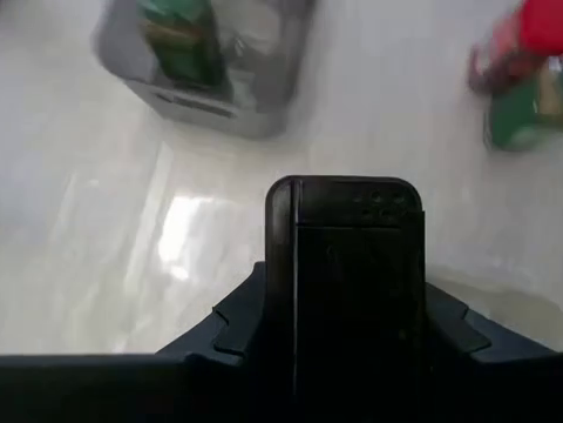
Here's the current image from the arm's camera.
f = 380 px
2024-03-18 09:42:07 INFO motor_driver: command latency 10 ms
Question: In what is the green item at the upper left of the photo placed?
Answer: A grey plastic container

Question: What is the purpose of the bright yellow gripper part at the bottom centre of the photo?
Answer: The gripper part at the bottom centre is black, not bright yellow.

Question: Which is nearest the camera out of pixel x=134, y=106 and pixel x=487, y=338?
Answer: pixel x=487, y=338

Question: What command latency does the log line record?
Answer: 10 ms

Question: Measure the straight-line distance from the point at x=198, y=111 to pixel x=502, y=84.
Answer: 10 in

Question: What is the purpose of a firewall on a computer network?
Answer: A firewall monitors network traffic and blocks connections that its rules do not permit.

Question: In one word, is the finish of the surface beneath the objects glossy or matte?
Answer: Glossy

Question: Which of the two, the point at x=198, y=111 or pixel x=348, y=20, is further from the camera?
Answer: pixel x=348, y=20

Question: At what distance from the camera does pixel x=502, y=84 appear?
Answer: 13 in

